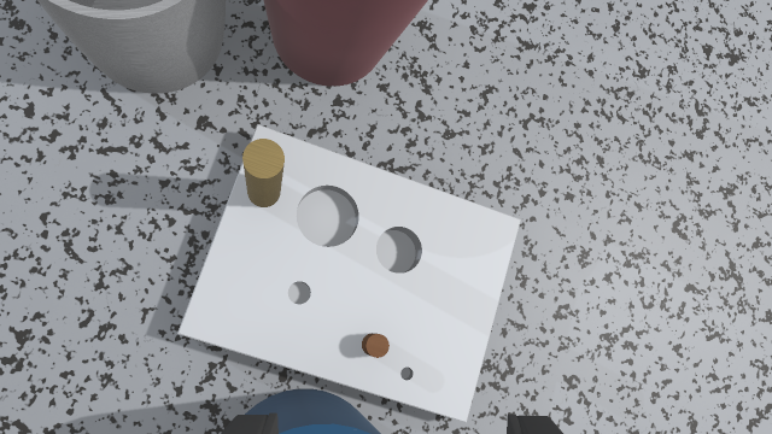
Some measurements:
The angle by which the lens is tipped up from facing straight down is 14 deg.
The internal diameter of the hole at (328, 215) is 2.7 cm.
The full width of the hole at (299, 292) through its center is 1.0 cm.
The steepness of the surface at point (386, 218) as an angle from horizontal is 0 deg.
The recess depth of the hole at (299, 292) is 0.6 cm.
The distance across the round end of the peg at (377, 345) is 1.0 cm.
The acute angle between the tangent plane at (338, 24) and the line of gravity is 6 deg.
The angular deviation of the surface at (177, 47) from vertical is 2 deg.
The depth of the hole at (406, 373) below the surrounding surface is 0.6 cm.
